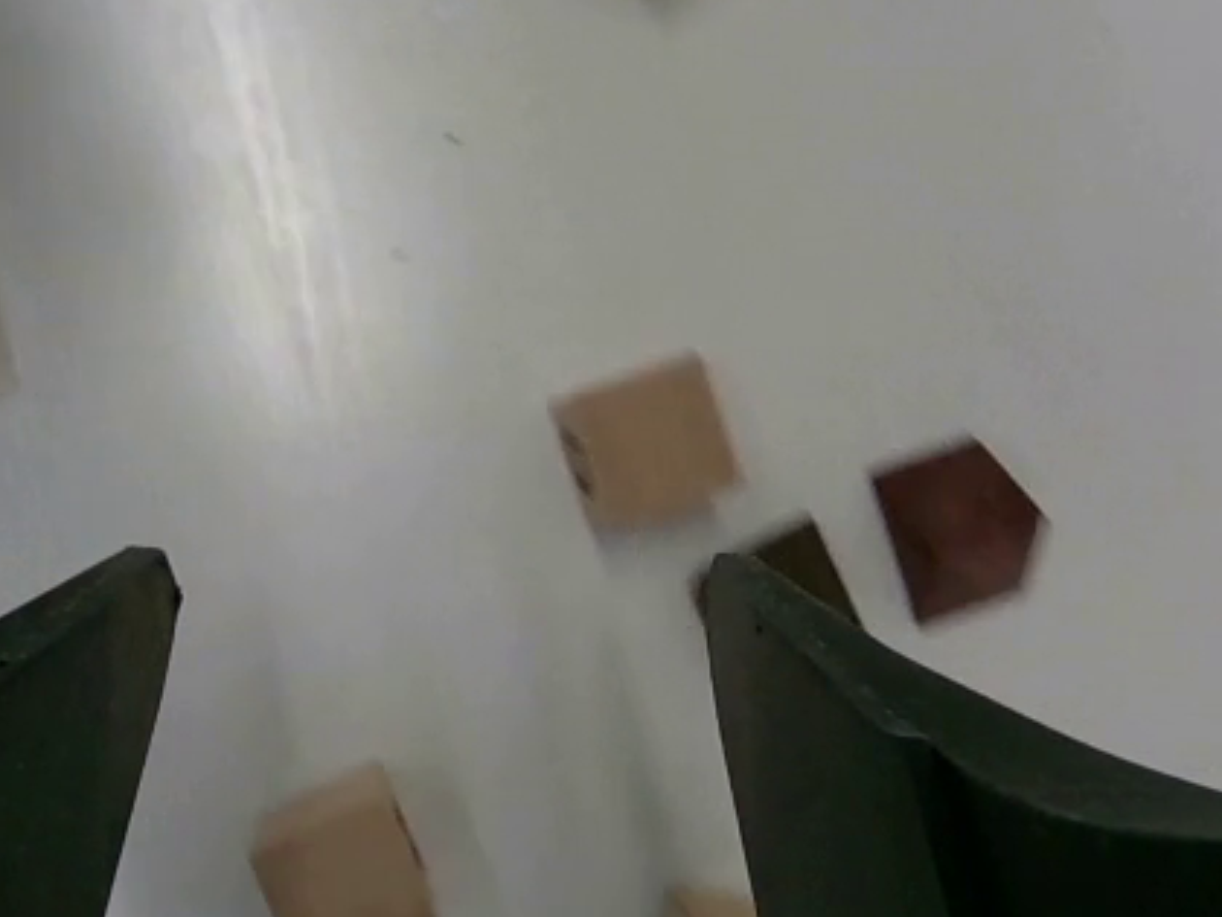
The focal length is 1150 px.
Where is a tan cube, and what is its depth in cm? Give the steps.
Location: (341, 868)
Edges: (272, 905), (413, 844)
Span in the image = √((413 - 272)² + (905 - 844)²) = 154 px
Real span ≈ 3.1 cm
Distance = focal length × real span / span in the image = 1150 × 3.1 / 154 = 23.1 cm
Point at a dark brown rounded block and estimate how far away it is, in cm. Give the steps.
Location: (961, 519)
Edges: (940, 452), (988, 598)
Span in the image = √((988 - 940)² + (598 - 452)²) = 154 px
Real span ≈ 3.7 cm
Distance = focal length × real span / span in the image = 1150 × 3.7 / 154 = 27.6 cm
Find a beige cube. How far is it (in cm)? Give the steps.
Location: (644, 438)
Edges: (623, 376), (671, 519)
Span in the image = √((671 - 623)² + (519 - 376)²) = 151 px
Real span ≈ 3.2 cm
Distance = focal length × real span / span in the image = 1150 × 3.2 / 151 = 24.4 cm
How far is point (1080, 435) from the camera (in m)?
0.283
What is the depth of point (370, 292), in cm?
26.6
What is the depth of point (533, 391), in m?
0.269
